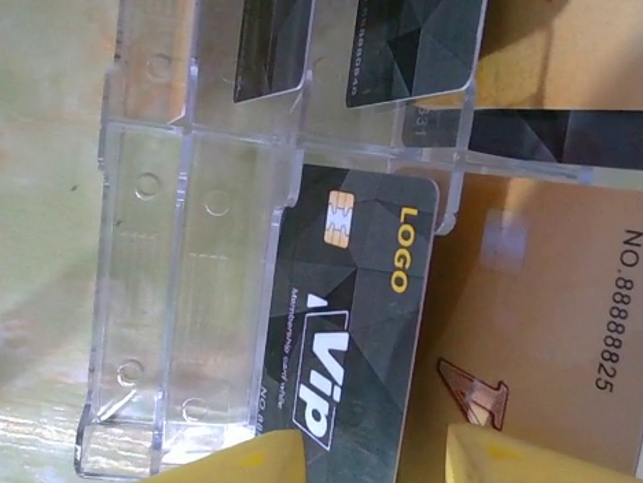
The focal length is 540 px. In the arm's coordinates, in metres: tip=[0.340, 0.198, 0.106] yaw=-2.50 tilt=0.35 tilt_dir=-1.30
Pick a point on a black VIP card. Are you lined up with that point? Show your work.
Black VIP card: at (362, 310)
Going straight down, the gripper lands at: (371, 439)
Error right in the image ~ 0.000 m
Error up in the image ~ 0.022 m
Image right, in the arm's axes = (cos(yaw), sin(yaw)) = (cos(-2.50), sin(-2.50)) = (-0.801, -0.598)
Image up, in the arm's axes = (-sin(yaw), cos(yaw)) = (0.598, -0.801)
Move = error right * image right + error up * image up = 0.000 * (-0.801, -0.598) + 0.022 * (0.598, -0.801) = (0.013, -0.018) m
Target = tip + move = (0.340, 0.198) + (0.013, -0.018) = (0.353, 0.180) m
Length of the move = sqrt(0.013**2 + (-0.018)**2) = 0.022 m
Lined up (within 0.02 m)? 0.022 >= 0.02, so no
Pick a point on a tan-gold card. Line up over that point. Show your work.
Tan-gold card: at (568, 324)
Going straight down, the gripper lands at: (371, 439)
Error right in the image ~ 0.030 m
Error up in the image ~ 0.024 m
Image right, in the arm's axes = (cos(yaw), sin(yaw)) = (cos(-2.50), sin(-2.50)) = (-0.801, -0.598)
Image up, in the arm's axes = (-sin(yaw), cos(yaw)) = (0.598, -0.801)
Move = error right * image right + error up * image up = 0.030 * (-0.801, -0.598) + 0.024 * (0.598, -0.801) = (-0.010, -0.037) m
Target = tip + move = (0.340, 0.198) + (-0.010, -0.037) = (0.330, 0.161) m
Length of the move = sqrt((-0.010)**2 + (-0.037)**2) = 0.038 m
Already lined up (within 0.02 m)? 0.038 >= 0.02, so no
